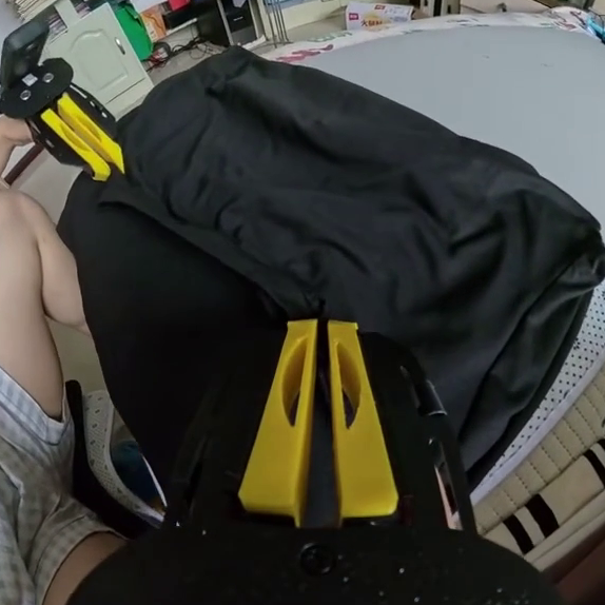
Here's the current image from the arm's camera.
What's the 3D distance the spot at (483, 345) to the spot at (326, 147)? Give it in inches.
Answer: Estimated: 10.7 inches.
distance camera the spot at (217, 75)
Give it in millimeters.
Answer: Roughly 446 millimeters.
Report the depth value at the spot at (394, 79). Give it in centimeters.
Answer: Somewhere near 42.2 centimeters.
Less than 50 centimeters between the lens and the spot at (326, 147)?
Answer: yes
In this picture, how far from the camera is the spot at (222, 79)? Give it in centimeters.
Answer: Somewhere near 44.0 centimeters.
